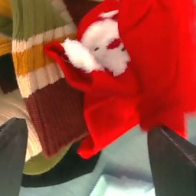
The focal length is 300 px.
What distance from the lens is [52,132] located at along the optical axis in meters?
0.185

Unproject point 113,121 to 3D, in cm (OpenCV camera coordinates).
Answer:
(0.8, 1.2, 16.1)

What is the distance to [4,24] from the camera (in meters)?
0.196

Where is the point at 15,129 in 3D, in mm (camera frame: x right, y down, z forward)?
(-34, 13, 125)

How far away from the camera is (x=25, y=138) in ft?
0.465

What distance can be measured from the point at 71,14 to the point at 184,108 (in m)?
0.119

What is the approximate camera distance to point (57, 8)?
21.8 cm

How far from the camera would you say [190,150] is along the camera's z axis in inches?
3.98

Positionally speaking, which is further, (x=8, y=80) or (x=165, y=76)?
(x=8, y=80)

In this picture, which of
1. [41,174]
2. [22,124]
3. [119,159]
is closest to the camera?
[22,124]

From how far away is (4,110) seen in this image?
18.0 cm

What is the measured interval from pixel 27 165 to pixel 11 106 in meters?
0.083

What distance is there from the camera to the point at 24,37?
6.59 inches

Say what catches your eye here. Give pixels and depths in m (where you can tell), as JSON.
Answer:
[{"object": "striped sock", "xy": [25, 34], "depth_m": 0.168}, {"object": "red sock", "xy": [162, 50]}]

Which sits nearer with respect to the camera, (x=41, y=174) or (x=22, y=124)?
(x=22, y=124)

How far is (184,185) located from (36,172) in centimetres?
18.1

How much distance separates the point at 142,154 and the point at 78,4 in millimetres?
148

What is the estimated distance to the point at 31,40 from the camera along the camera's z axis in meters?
0.171
